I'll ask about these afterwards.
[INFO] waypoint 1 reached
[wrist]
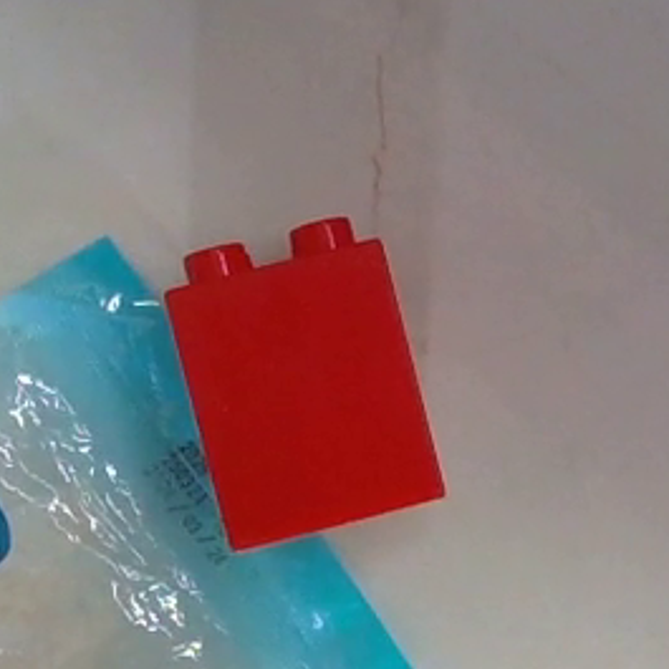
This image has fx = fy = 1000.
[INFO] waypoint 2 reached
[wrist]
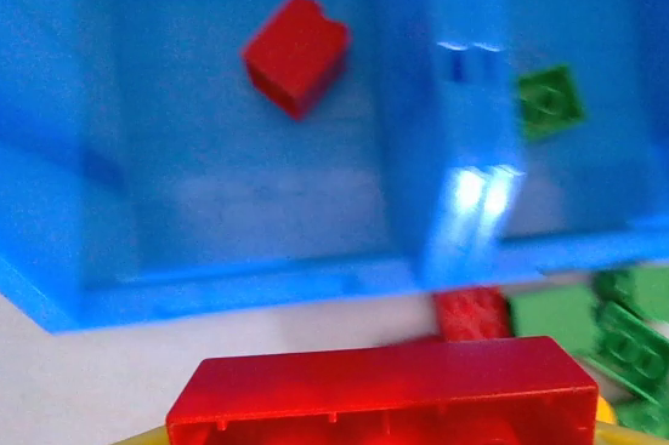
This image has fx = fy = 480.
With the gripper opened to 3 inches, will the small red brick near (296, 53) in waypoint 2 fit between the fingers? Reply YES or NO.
YES
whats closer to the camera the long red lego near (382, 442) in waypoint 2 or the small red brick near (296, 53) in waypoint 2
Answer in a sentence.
The long red lego is the nearer one.
